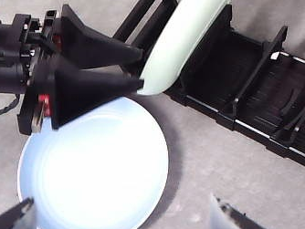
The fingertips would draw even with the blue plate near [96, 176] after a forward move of 35 cm.
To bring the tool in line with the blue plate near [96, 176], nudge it left.
